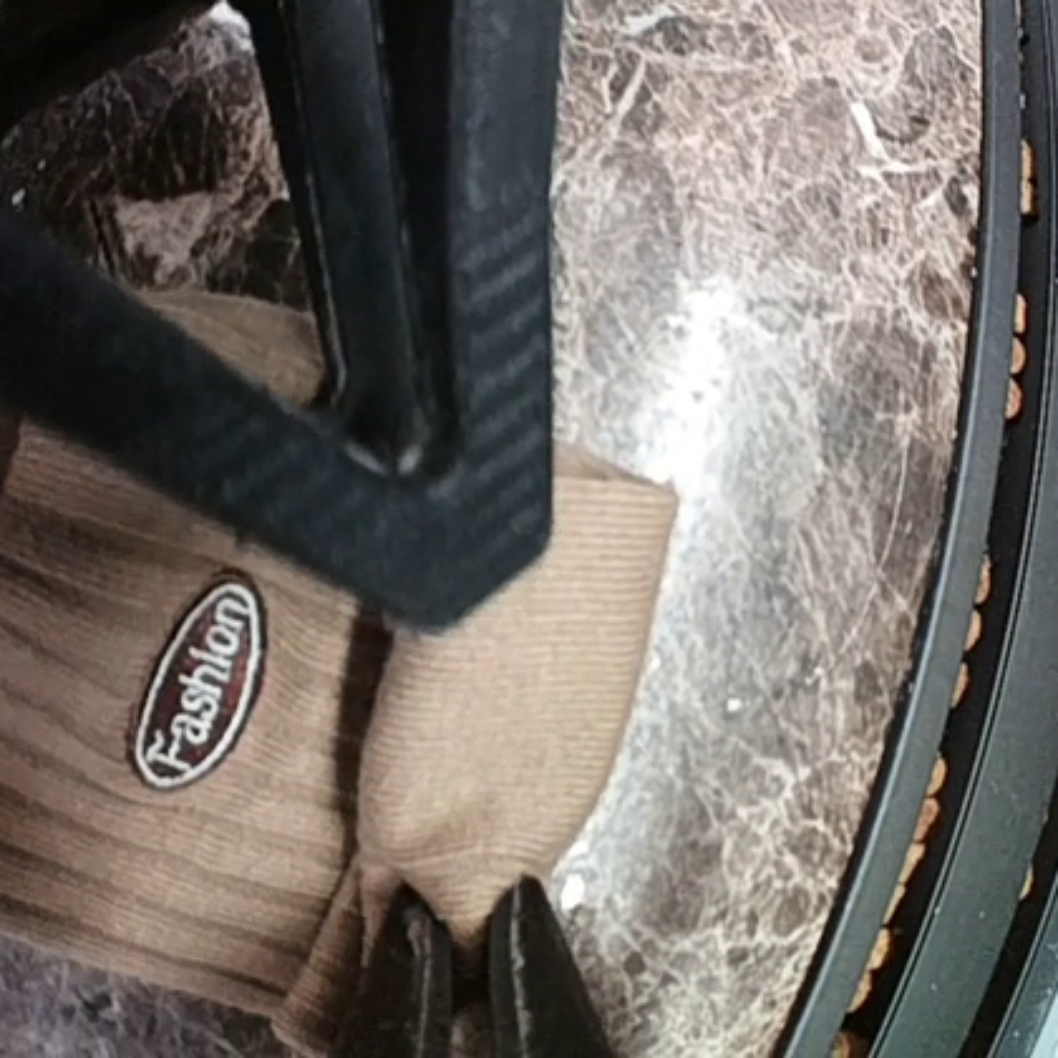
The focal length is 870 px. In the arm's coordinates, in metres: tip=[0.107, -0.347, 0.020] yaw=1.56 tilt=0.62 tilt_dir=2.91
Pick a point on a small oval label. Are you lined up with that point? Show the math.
Small oval label: at (210, 668)
Where the gripper would land, going straight down: (455, 884)
Error right in the picture ≈ -0.029 m
Error up in the picture ≈ 0.030 m
Picture right, in the arm's axes = (cos(yaw), sin(yaw)) = (cos(1.56), sin(1.56)) = (0.011, 1.000)
Picture up, in the arm's axes = (-sin(yaw), cos(yaw)) = (-1.000, 0.011)
Move = error right × picture right + error up × picture up = -0.029 × (0.011, 1.000) + 0.030 × (-1.000, 0.011) = (-0.030, -0.029) m
New position = tip + move = (0.107, -0.347) + (-0.030, -0.029) = (0.077, -0.376) m
Distance to move = √((-0.030)² + (-0.029)²) = 0.042 m
Lined up (within 0.02 m)? 0.042 ≥ 0.02, so no
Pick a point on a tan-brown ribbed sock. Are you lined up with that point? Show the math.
Tan-brown ribbed sock: at (81, 716)
Where the gripper would land, going straight down: (455, 884)
Error right in the picture ≈ -0.046 m
Error up in the picture ≈ 0.024 m
Picture right, in the arm's axes = (cos(yaw), sin(yaw)) = (cos(1.56), sin(1.56)) = (0.011, 1.000)
Picture up, in the arm's axes = (-sin(yaw), cos(yaw)) = (-1.000, 0.011)
Move = error right × picture right + error up × picture up = -0.046 × (0.011, 1.000) + 0.024 × (-1.000, 0.011) = (-0.025, -0.046) m
New position = tip + move = (0.107, -0.347) + (-0.025, -0.046) = (0.082, -0.393) m
Distance to move = √((-0.025)² + (-0.046)²) = 0.052 m
Lined up (within 0.02 m)? 0.052 ≥ 0.02, so no
